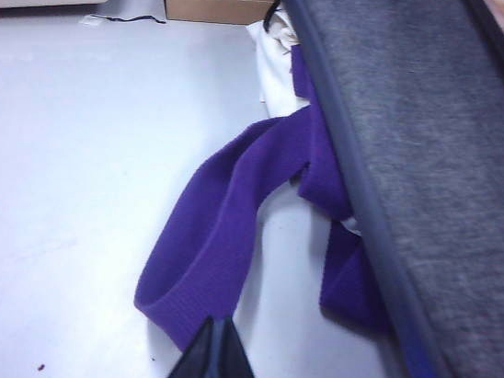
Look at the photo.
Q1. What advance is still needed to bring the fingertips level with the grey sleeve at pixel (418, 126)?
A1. Approximately 4.9 inches.

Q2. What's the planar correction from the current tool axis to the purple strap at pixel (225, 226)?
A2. Go 0.4 inches left and 2.3 inches down.

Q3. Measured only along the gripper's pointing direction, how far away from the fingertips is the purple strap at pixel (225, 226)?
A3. About 4.0 inches.

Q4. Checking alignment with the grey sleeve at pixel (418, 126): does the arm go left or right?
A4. Should be right.

